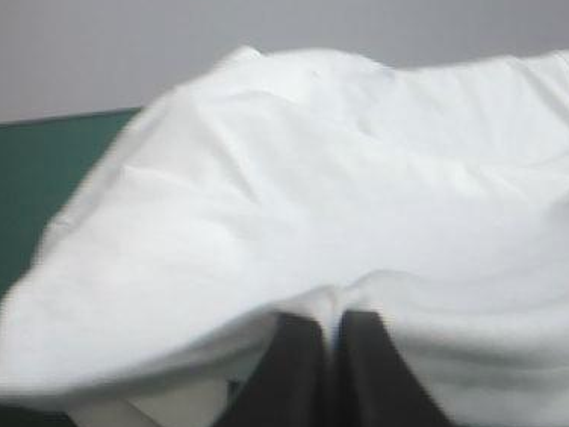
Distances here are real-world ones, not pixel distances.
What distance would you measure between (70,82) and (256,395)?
0.448 m

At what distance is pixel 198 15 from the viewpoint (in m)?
0.551

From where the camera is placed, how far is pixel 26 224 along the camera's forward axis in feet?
1.495

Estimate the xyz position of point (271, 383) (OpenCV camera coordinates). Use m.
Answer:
(-0.001, 0.021, 0.093)

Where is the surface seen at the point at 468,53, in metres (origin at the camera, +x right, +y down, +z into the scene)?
(0.153, -0.133, 0.610)

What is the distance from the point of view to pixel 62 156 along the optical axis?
1.585 ft

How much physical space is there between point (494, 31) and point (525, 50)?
0.108 feet

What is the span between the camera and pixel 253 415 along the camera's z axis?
0.284 feet

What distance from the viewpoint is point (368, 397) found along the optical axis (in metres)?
0.090

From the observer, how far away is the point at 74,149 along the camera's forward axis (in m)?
0.487

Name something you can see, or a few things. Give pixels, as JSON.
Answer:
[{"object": "T-shirt", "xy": [365, 218]}]

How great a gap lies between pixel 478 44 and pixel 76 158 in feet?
1.114

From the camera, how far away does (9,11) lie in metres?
0.516

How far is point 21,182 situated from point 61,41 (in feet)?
0.357

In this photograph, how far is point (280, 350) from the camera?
0.102 metres
